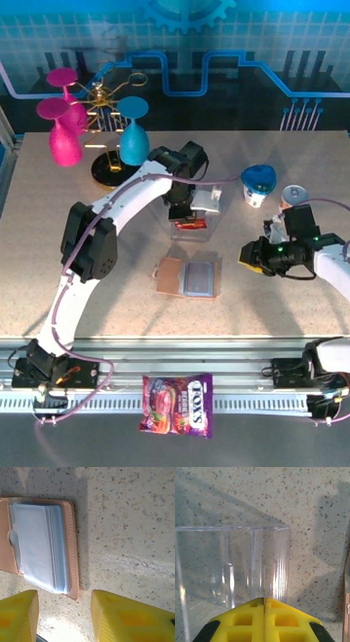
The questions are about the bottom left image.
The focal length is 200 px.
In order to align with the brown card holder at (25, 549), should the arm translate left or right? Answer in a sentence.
For alignment with the brown card holder at (25, 549), the direction of travel is left.
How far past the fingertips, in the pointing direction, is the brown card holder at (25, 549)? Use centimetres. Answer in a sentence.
To be level with the brown card holder at (25, 549), the gripper must still advance 12 centimetres.
